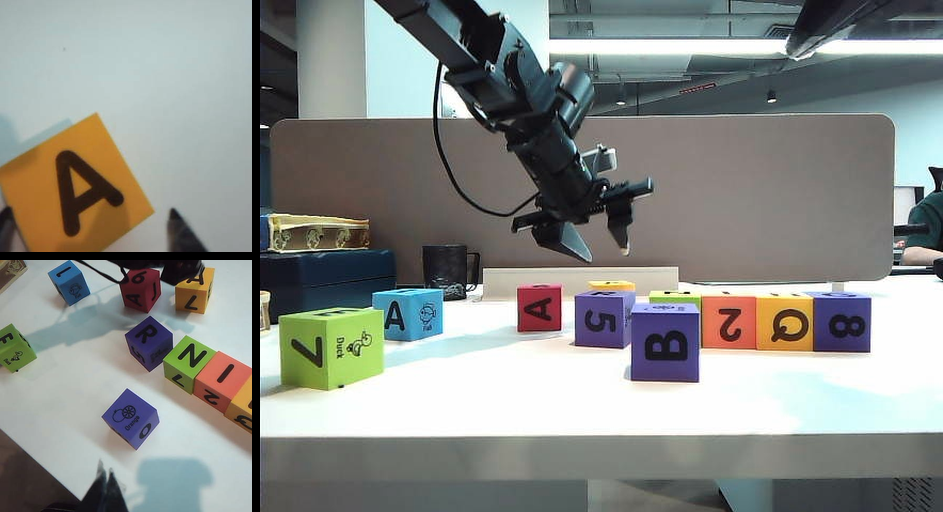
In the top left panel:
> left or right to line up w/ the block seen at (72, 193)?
Left.
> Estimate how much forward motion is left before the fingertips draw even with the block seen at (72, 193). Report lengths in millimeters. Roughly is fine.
Approx. 29 mm.
